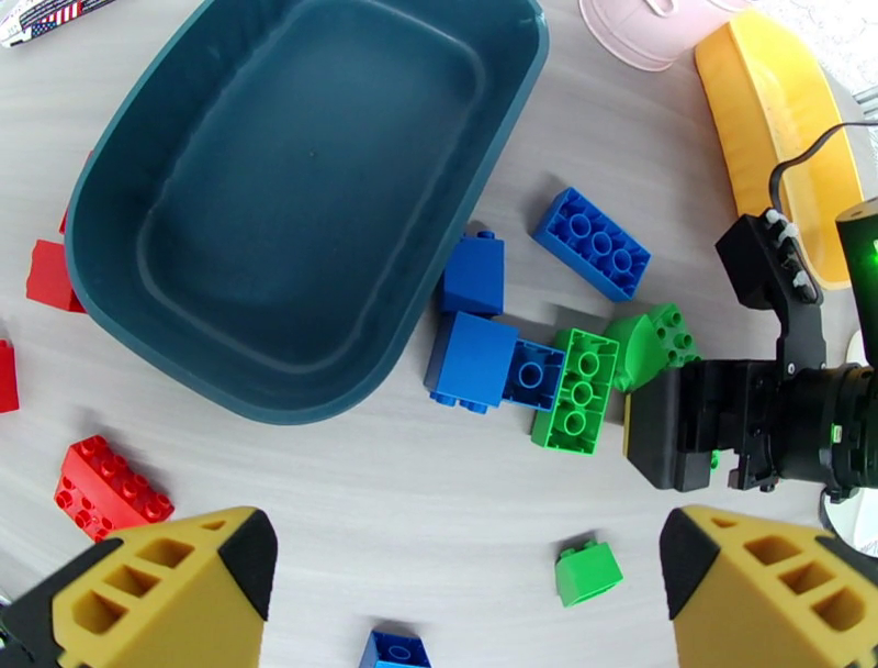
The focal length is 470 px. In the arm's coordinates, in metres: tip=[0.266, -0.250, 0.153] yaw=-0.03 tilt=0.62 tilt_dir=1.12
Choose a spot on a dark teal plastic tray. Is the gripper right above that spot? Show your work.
Dark teal plastic tray: at (276, 196)
Where the gripper would land: (375, 441)
Error right in the picture: about -0.056 m
Error up in the picture: about 0.125 m
Picture right, in the arm's axes = (cos(yaw), sin(yaw)) = (cos(-0.03), sin(-0.03)) = (1.000, -0.030)
Picture up, in the arm's axes = (-sin(yaw), cos(yaw)) = (0.030, 1.000)
Move = error right * picture right + error up * picture up = -0.056 * (1.000, -0.030) + 0.125 * (0.030, 1.000) = (-0.052, 0.127) m
New position = tip + move = (0.266, -0.250) + (-0.052, 0.127) = (0.214, -0.123) m
Distance to move = sqrt((-0.052)^2 + 0.127^2) = 0.137 m
Lined up (within 0.02 m)? 0.137 >= 0.02, so no
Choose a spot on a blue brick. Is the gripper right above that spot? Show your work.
Blue brick: at (577, 233)
Where the gripper would land: (375, 441)
Error right in the picture: about 0.108 m
Error up in the picture: about 0.111 m
Picture right, in the arm's axes = (cos(yaw), sin(yaw)) = (cos(-0.03), sin(-0.03)) = (1.000, -0.030)
Picture up, in the arm's axes = (-sin(yaw), cos(yaw)) = (0.030, 1.000)
Move = error right * picture right + error up * picture up = 0.108 * (1.000, -0.030) + 0.111 * (0.030, 1.000) = (0.111, 0.108) m
New position = tip + move = (0.266, -0.250) + (0.111, 0.108) = (0.377, -0.142) m
Distance to move = sqrt(0.111^2 + 0.108^2) = 0.155 m
Lined up (within 0.02 m)? 0.155 >= 0.02, so no
